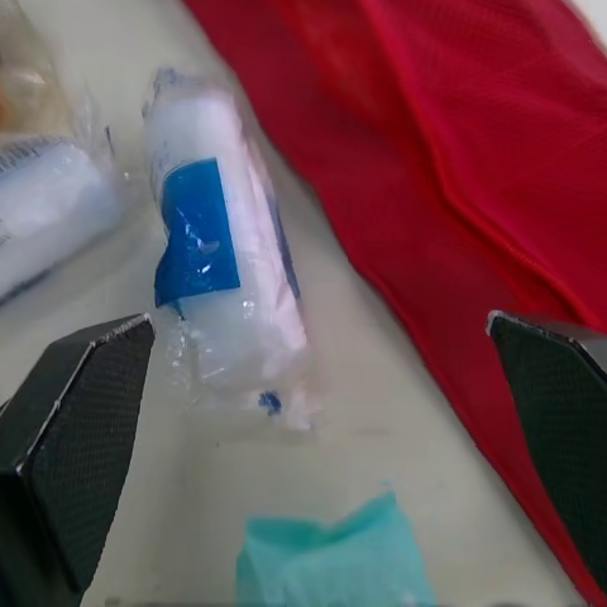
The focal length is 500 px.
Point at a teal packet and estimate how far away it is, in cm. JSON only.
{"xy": [337, 562], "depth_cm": 10.1}
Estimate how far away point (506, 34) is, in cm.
21.9
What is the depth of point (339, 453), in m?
0.141
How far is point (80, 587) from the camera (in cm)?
6.6
